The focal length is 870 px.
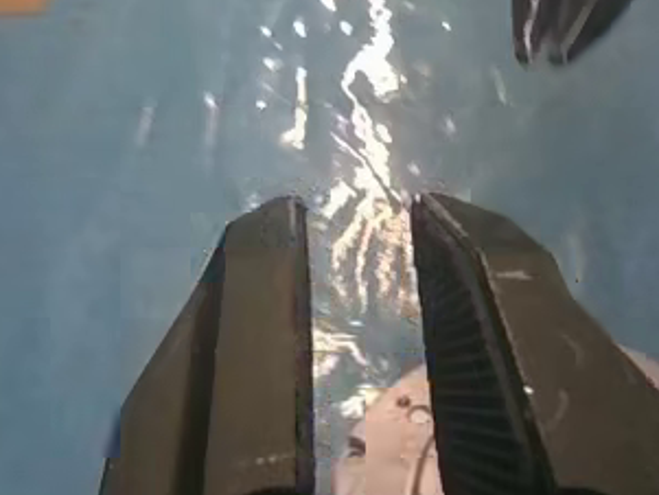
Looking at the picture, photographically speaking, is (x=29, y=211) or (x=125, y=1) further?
(x=125, y=1)

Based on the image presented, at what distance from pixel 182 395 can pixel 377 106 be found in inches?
10.16

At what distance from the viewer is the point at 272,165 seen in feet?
0.98

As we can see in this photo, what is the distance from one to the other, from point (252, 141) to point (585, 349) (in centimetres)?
24.2

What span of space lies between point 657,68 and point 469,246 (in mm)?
283

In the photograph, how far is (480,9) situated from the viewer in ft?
1.18

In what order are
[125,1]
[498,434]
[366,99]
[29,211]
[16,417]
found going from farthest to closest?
1. [125,1]
2. [366,99]
3. [29,211]
4. [16,417]
5. [498,434]

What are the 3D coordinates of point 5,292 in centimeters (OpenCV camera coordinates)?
(-10.0, 1.4, 26.2)

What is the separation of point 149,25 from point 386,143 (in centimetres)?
11.8

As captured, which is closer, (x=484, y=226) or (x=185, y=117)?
(x=484, y=226)

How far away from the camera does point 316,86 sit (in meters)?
0.33

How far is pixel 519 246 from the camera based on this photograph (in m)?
0.08

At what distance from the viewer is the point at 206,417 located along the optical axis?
7.0 centimetres

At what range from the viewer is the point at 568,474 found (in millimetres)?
64

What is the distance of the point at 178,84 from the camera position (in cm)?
32.5

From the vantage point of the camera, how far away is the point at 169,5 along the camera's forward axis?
359mm

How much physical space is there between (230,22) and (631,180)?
0.17 metres

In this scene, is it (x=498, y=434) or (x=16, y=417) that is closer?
(x=498, y=434)

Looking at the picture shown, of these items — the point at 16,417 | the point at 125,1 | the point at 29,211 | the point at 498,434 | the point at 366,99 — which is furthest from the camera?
the point at 125,1

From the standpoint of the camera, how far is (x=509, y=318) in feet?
0.25

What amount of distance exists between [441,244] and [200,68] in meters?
0.26

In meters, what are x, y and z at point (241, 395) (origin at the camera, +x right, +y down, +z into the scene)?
(-0.007, 0.011, 0.068)

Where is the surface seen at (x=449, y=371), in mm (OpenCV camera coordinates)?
(11, 11, 84)
